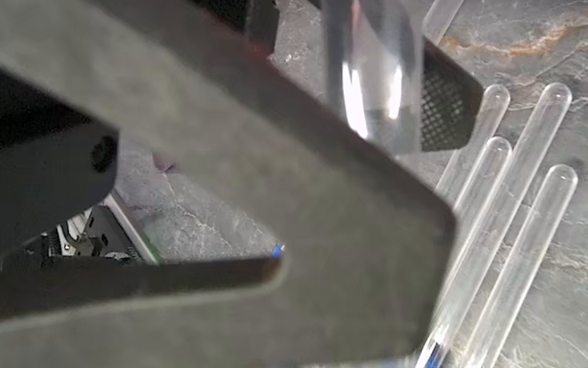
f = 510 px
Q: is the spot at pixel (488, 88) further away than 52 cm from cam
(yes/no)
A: no
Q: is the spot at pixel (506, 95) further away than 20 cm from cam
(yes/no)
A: yes
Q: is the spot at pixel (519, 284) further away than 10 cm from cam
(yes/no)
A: yes
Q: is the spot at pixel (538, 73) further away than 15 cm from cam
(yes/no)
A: yes
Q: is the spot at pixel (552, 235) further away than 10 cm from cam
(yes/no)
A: yes
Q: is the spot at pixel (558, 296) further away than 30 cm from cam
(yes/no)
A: no
